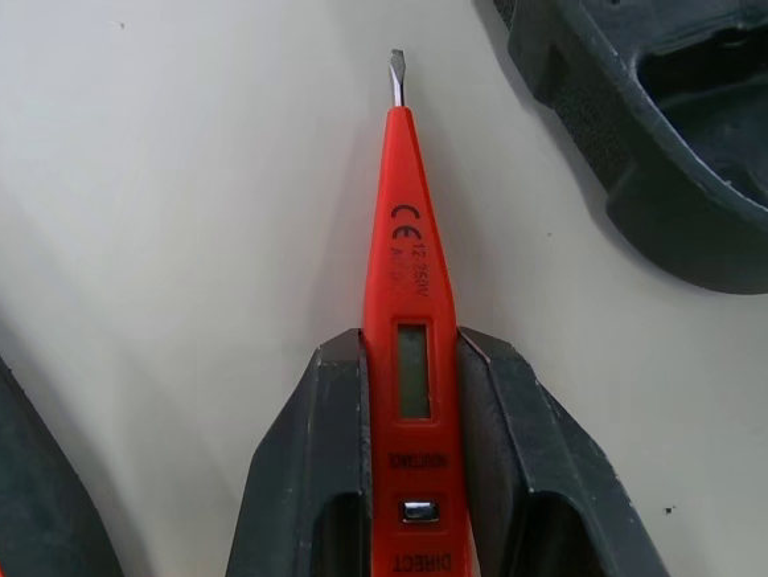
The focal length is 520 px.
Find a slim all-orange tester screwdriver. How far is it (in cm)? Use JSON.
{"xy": [403, 303], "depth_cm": 8.9}
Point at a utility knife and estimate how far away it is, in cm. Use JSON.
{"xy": [17, 531], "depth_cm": 7.8}
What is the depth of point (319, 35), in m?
0.113
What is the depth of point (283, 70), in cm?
11.1
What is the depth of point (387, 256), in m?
0.092
